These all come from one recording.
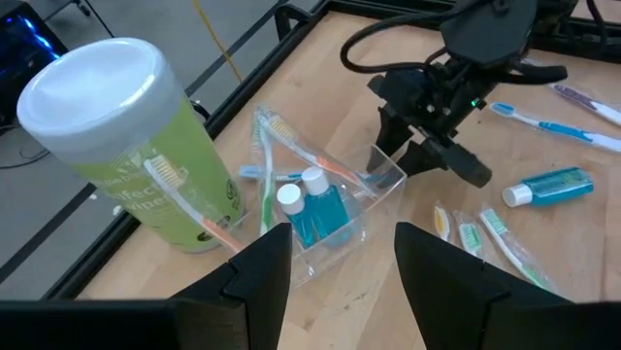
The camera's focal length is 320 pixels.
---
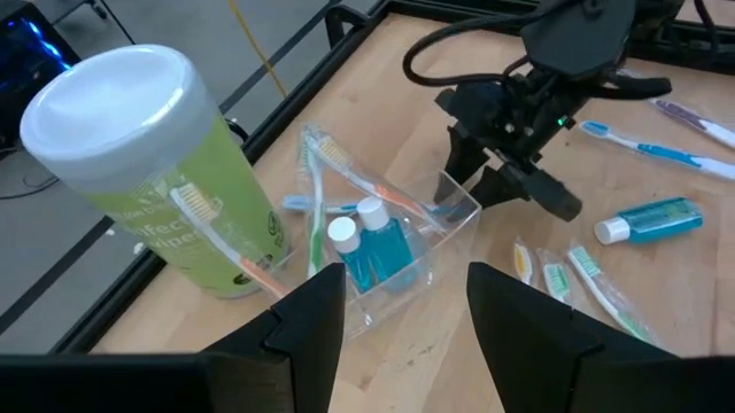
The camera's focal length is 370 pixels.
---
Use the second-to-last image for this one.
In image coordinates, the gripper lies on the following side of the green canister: right.
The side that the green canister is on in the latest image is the left.
